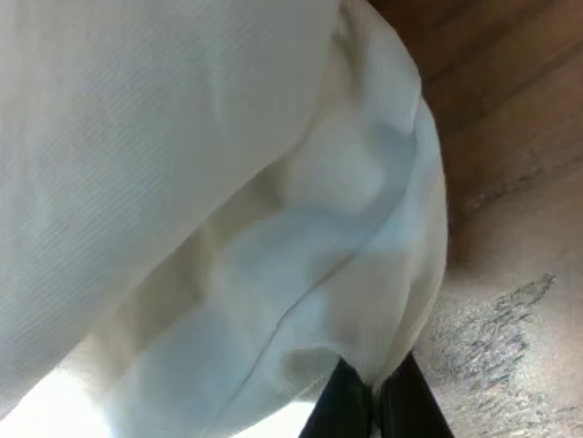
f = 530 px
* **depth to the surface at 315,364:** 9.3 centimetres
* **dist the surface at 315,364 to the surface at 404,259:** 2.5 centimetres
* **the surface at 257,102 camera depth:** 8.0 centimetres
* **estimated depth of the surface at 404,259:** 8.5 centimetres
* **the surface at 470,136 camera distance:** 8.0 centimetres
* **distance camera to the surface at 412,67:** 7.6 centimetres
